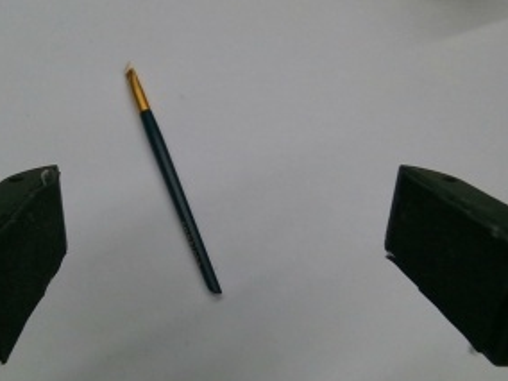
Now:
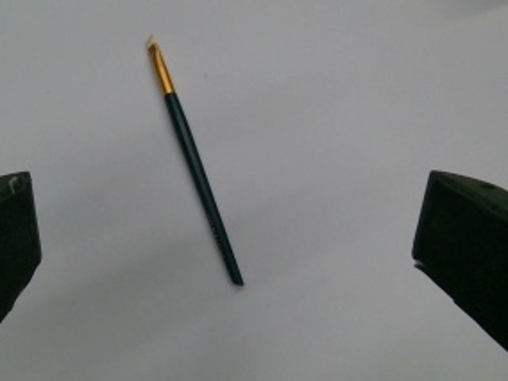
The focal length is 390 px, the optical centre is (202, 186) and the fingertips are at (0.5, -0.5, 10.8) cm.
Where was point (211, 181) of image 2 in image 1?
[186, 190]
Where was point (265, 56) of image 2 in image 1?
[238, 77]
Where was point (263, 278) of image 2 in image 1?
[243, 284]
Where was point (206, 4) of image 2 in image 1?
[181, 35]
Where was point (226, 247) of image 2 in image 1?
[201, 255]
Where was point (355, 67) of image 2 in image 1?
[325, 84]
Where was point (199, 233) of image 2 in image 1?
[173, 241]
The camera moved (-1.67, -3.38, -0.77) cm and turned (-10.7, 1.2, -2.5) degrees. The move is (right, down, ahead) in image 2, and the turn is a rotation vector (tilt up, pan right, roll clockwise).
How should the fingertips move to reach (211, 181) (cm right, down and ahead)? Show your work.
Match in image 1: (186, 190)
Lens distortion: small
With the camera's turn undone = (186, 190) rotated by (10.7, -1.2, 2.5) degrees = (179, 116)
Disparity in y = 116 - 181 = -65 px
Pixels from centre = 116 - 186 = -70 px
Depth = (focal length * move down - pixels from centre * move ahead) / disparity = (390 * (-3.38) - (-70) * (-0.77)) / (-65) = (-1318.2 - 53.9) / (-65) = -1372.1 / (-65) = 21.1 cm
Right of the camera = (x - centre x) * depth / focal length = (211 - 202) * 21.1 / 390 = 0.5 cm
Down from the camera = (y - centre y) * depth / focal length = (181 - 186) * 21.1 / 390 = -0.3 cm
From the fingertips = (right, down, depth) - fingertips = (0.5, -0.3, 21.1) - (0.5, -0.5, 10.8) = (0.0, 0.2, 10.3) cm
Between the fingers? no
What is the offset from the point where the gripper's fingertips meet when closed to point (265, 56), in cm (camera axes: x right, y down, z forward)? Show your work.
Match in image 1: (238, 77)
Lens distortion: small
With the camera's turn undone = (238, 77) rotated by (10.7, -1.2, 2.5) degrees = (239, -5)
Disparity in y = -5 - 56 = -61 px
Pixels from centre = -5 - 186 = -191 px
Depth = (focal length * move down - pixels from centre * move ahead) / disparity = (390 * (-3.38) - (-191) * (-0.77)) / (-61) = (-1318.2 - 147.07) / (-61) = -1465.27 / (-61) = 24.0 cm
Right of the camera = (x - centre x) * depth / focal length = (265 - 202) * 24.0 / 390 = 3.9 cm
Down from the camera = (y - centre y) * depth / focal length = (56 - 186) * 24.0 / 390 = -8.0 cm
From the fingertips = (right, down, depth) - fingertips = (3.9, -8.0, 24.0) - (0.5, -0.5, 10.8) = (3.4, -7.5, 13.2) cm
Between the fingers? no
